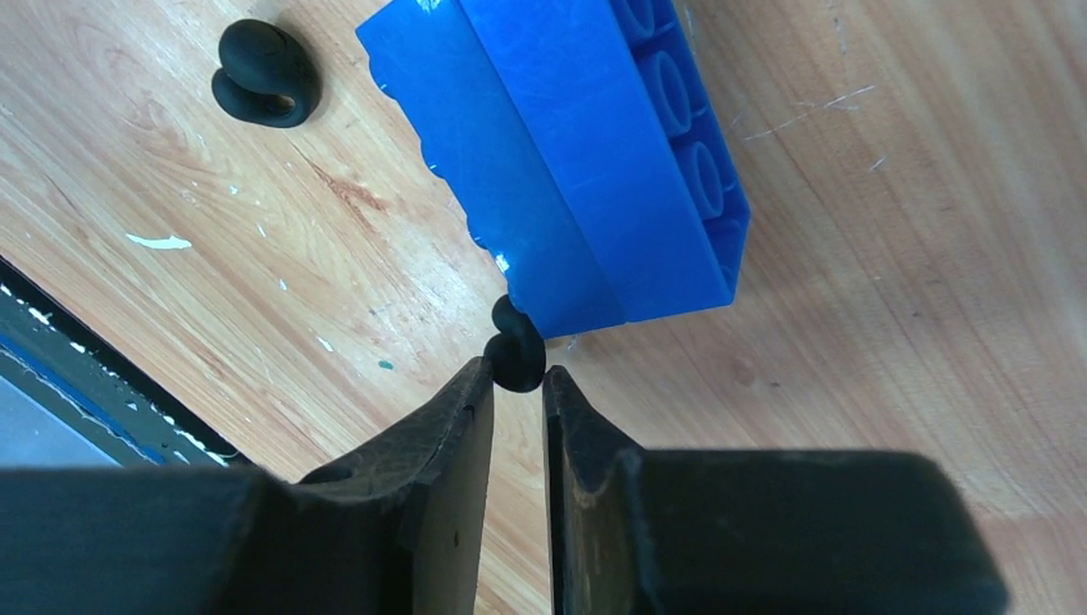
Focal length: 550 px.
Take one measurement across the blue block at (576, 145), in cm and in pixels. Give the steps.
Physical size ~ 5.0 cm
Edge pixels: (453, 193), (707, 96)
Size in pixels = sqrt((707 - 453)**2 + (193 - 96)**2) = 272 px
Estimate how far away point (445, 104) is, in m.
0.086
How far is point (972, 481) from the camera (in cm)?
13.2
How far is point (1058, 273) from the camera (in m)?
0.098
